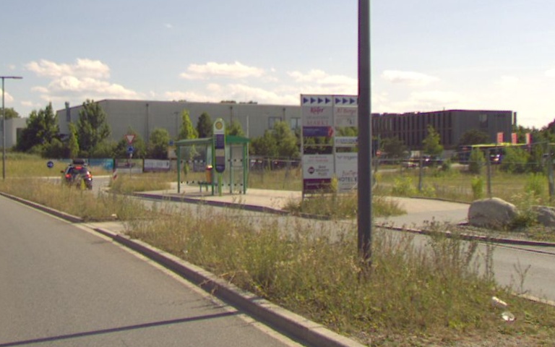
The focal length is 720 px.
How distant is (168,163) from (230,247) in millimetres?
69538

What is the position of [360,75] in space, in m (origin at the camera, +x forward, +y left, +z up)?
(7.46, -0.80, 0.96)

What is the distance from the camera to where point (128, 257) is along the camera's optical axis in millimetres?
11171

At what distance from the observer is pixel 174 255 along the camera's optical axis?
33.6ft

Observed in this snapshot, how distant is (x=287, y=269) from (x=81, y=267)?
4.21 metres

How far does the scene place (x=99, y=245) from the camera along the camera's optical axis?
12926 mm

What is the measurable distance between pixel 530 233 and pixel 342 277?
8.95m

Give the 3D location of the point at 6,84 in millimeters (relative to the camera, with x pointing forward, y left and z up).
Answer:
(45215, 17798, 5712)

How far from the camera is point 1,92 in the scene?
4500 centimetres

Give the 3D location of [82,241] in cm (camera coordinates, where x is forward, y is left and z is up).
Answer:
(1394, 389, -131)

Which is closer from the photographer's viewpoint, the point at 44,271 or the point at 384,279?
the point at 384,279

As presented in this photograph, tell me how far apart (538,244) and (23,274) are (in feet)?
28.9

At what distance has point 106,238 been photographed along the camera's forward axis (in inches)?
541

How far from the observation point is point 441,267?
8.06 metres

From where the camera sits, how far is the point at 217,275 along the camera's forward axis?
28.1ft

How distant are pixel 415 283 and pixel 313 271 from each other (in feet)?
3.07

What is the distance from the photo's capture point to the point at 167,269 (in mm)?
9688

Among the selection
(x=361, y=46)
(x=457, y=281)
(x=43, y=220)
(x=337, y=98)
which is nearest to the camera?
(x=457, y=281)

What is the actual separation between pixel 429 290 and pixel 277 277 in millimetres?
1459

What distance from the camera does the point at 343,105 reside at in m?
22.3

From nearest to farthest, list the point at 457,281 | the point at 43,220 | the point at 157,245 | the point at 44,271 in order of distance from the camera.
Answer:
the point at 457,281, the point at 44,271, the point at 157,245, the point at 43,220

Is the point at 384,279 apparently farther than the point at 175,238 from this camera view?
No
